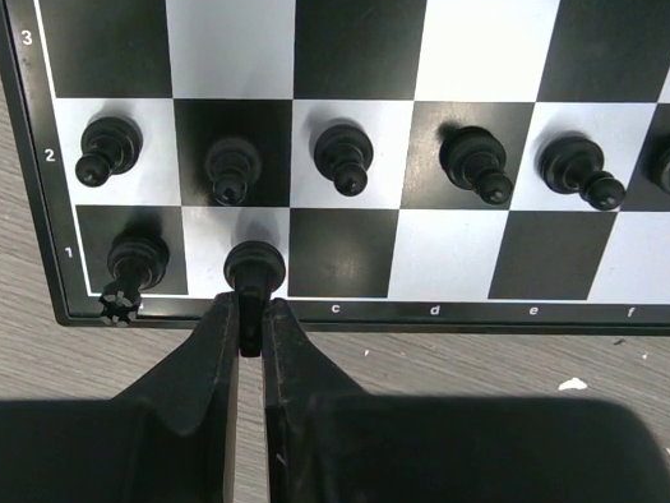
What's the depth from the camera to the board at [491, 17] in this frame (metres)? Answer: 0.138 metres
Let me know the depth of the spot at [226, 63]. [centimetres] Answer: 13.7 centimetres
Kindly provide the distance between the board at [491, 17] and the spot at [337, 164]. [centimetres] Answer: 5.1 centimetres
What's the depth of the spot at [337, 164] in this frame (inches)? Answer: 5.6 inches
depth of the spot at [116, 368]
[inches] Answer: 8.1 inches
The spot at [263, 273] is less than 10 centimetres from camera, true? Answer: no
